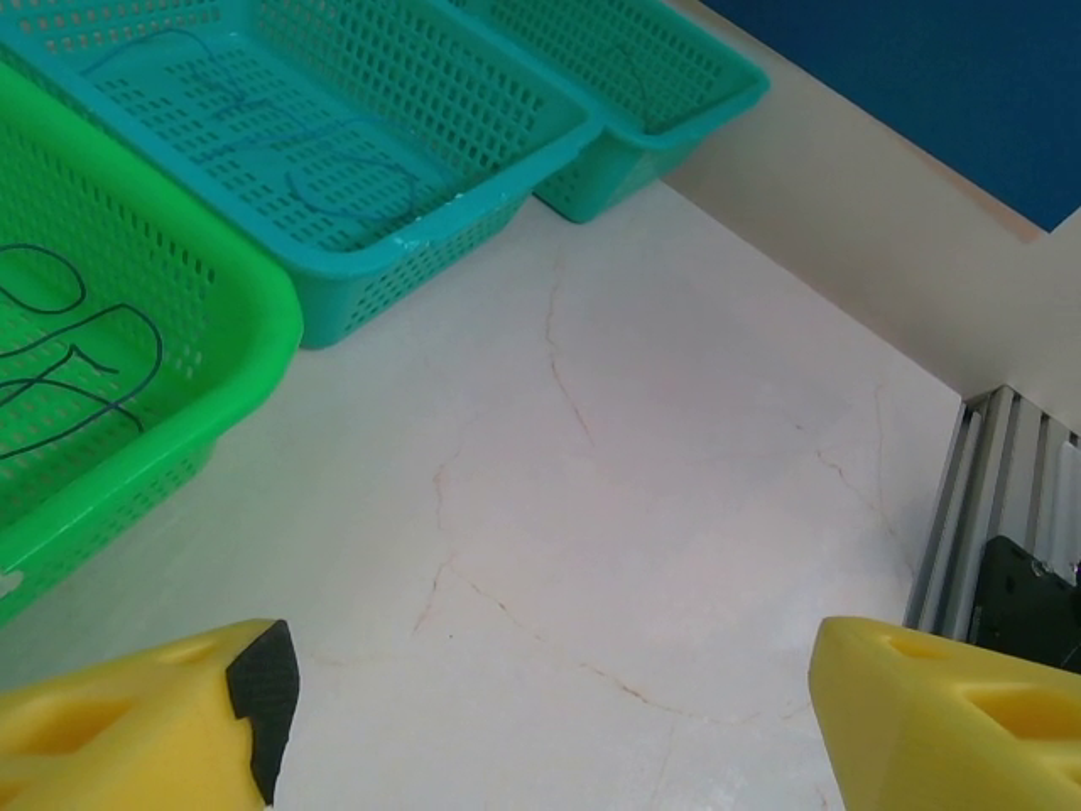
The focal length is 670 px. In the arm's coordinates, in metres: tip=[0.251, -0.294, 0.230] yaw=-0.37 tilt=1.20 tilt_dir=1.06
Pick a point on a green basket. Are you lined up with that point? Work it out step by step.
Green basket: pixel (125, 372)
Where the gripper would land if lowered vertically: below the image
Error right in the image ≈ -0.149 m
Error up in the image ≈ 0.187 m
Image right, in the arm's axes = (cos(yaw), sin(yaw)) = (cos(-0.37), sin(-0.37)) = (0.932, -0.362)
Image up, in the arm's axes = (-sin(yaw), cos(yaw)) = (0.362, 0.932)
Move = error right × image right + error up × image up = -0.149 × (0.932, -0.362) + 0.187 × (0.362, 0.932) = (-0.071, 0.228) m
Target = tip + move = (0.251, -0.294) + (-0.071, 0.228) = (0.180, -0.066) m
Length of the move = √((-0.071)² + 0.228²) = 0.239 m
Lined up (within 0.02 m)? 0.239 ≥ 0.02, so no
